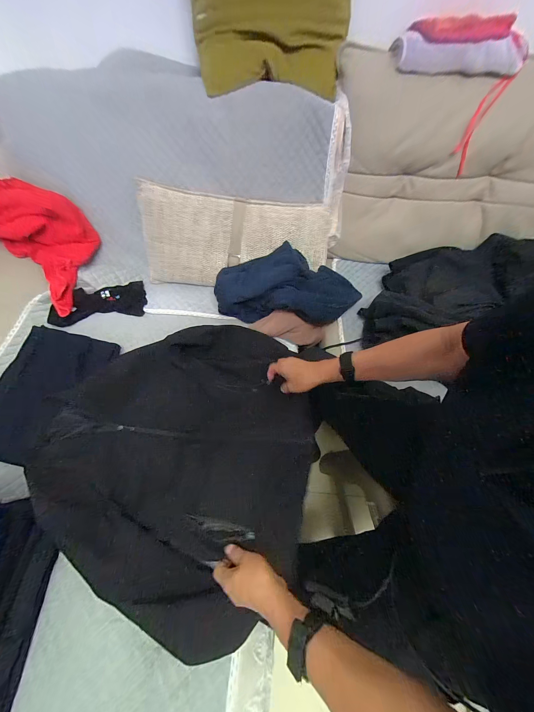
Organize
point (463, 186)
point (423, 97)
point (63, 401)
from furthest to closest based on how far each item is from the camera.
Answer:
point (463, 186), point (423, 97), point (63, 401)

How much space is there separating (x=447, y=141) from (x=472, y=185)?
6.46 inches

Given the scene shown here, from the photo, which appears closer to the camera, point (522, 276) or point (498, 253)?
point (522, 276)

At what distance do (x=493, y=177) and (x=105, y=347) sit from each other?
1.311 m

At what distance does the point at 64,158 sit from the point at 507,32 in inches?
51.27

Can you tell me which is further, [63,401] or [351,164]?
[351,164]

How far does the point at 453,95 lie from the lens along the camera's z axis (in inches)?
27.92

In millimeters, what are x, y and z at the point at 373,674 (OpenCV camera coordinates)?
(116, 350, 272)

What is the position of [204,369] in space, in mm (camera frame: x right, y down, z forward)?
(-181, 40, 723)

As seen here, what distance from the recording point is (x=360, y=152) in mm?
785

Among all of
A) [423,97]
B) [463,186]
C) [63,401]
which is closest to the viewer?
[63,401]

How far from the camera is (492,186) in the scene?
2.602 feet

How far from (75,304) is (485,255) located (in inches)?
53.70

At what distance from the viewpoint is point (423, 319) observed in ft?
2.322

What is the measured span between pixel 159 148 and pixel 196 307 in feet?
1.591

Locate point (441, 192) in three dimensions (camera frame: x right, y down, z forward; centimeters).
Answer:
(58.3, -54.8, 83.0)

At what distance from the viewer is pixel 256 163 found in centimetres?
77.5

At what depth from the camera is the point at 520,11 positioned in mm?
642

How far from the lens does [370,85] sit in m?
0.707

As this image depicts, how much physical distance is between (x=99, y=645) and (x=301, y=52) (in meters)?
1.551

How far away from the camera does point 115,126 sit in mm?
727

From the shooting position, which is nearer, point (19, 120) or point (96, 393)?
point (96, 393)

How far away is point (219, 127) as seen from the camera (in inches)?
28.94
